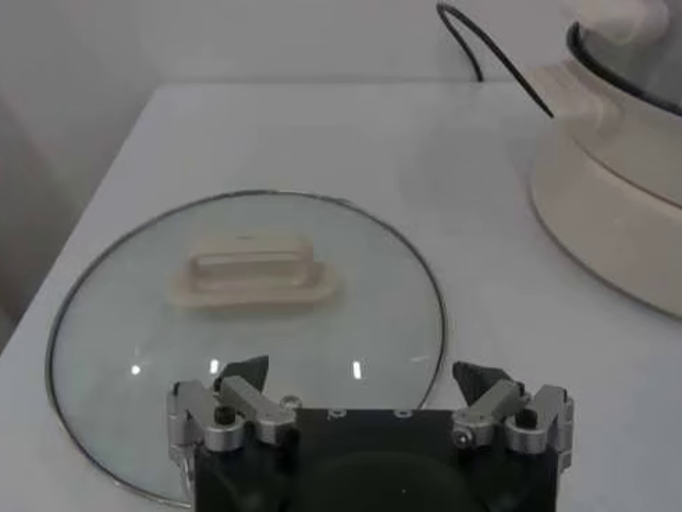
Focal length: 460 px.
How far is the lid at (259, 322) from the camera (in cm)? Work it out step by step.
Physical span: about 28.8 cm
Edges: (52, 406), (420, 258)
Span in the image = sqrt((420 - 52)^2 + (406 - 258)^2) = 397 px
Depth = focal length * physical span / span in the image = 460 * 28.8 / 397 = 33.4 cm
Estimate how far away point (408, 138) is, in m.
0.551
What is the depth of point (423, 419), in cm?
16.0
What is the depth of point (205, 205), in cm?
43.2
